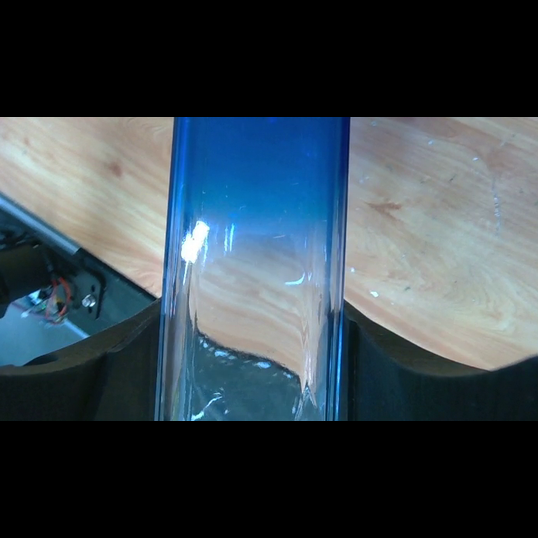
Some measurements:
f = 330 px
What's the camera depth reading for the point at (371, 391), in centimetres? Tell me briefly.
The camera is 8.2 cm from the point at (371, 391).
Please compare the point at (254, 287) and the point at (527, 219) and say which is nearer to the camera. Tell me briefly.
Going with the point at (254, 287).
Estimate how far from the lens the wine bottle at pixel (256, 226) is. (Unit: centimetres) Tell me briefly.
The depth is 10.5 cm.
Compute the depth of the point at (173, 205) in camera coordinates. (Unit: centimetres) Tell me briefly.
I'd say 10.6 cm.
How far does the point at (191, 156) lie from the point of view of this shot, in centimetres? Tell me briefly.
It's roughly 10.5 cm from the lens.
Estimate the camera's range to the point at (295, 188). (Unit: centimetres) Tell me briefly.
It's about 10.5 cm away.
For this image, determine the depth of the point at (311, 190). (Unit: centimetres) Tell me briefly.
Estimated at 10.5 cm.
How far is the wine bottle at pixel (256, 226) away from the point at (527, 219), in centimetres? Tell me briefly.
It's about 20.2 cm.
